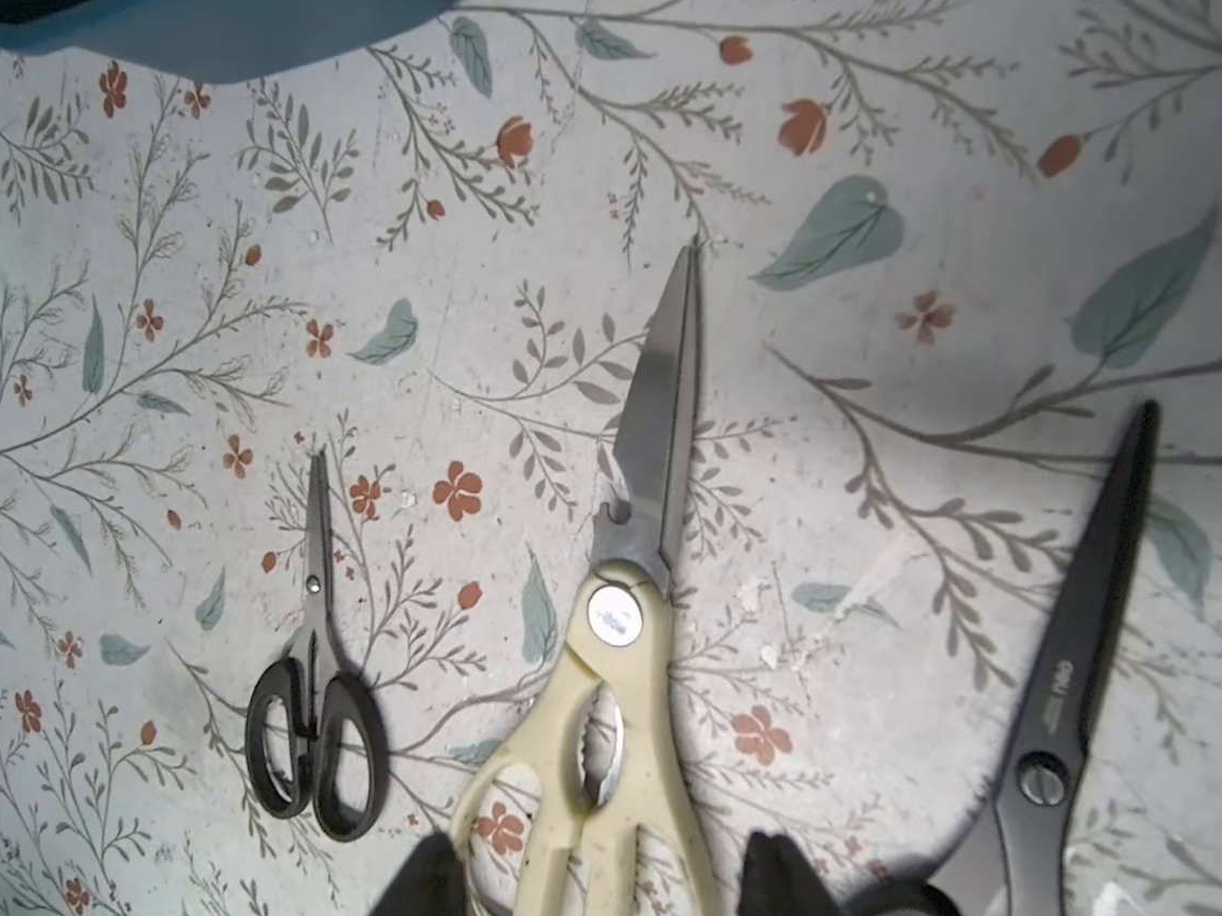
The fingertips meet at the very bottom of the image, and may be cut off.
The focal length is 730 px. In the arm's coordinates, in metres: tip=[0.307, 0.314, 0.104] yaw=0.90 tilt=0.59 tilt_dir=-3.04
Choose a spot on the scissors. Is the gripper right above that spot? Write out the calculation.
Scissors: at (618, 635)
Spot straight below the gripper: (778, 657)
Offset right in the image ≈ -0.038 m
Offset up in the image ≈ 0.003 m
Image right, in the arm's axes = (cos(yaw), sin(yaw)) = (cos(0.90), sin(0.90)) = (0.622, 0.783)
Image up, in the arm's axes = (-sin(yaw), cos(yaw)) = (-0.783, 0.622)
Move = offset right × image right + offset up × image up = -0.038 × (0.622, 0.783) + 0.003 × (-0.783, 0.622) = (-0.026, -0.028) m
New position = tip + move = (0.307, 0.314) + (-0.026, -0.028) = (0.281, 0.286) m
Distance to move = √((-0.026)² + (-0.028)²) = 0.038 m
Lined up (within 0.02 m)? 0.038 ≥ 0.02, so no
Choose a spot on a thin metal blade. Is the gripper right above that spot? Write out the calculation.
Thin metal blade: at (655, 436)
Spot straight below the gripper: (778, 657)
Offset right in the image ≈ -0.030 m
Offset up in the image ≈ 0.050 m
Image right, in the arm's axes = (cos(yaw), sin(yaw)) = (cos(0.90), sin(0.90)) = (0.622, 0.783)
Image up, in the arm's axes = (-sin(yaw), cos(yaw)) = (-0.783, 0.622)
Move = offset right × image right + offset up × image up = -0.030 × (0.622, 0.783) + 0.050 × (-0.783, 0.622) = (-0.058, 0.008) m
New position = tip + move = (0.307, 0.314) + (-0.058, 0.008) = (0.249, 0.322) m
Distance to move = √((-0.058)² + 0.008²) = 0.059 m
Lined up (within 0.02 m)? 0.059 ≥ 0.02, so no
